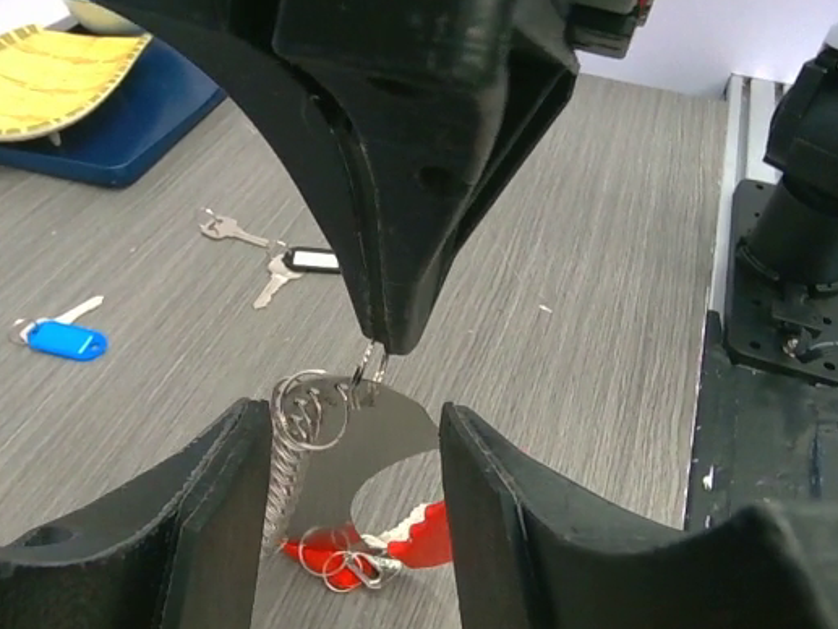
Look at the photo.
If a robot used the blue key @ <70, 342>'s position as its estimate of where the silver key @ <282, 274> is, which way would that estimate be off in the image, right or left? left
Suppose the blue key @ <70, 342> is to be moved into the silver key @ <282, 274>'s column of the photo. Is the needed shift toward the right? yes
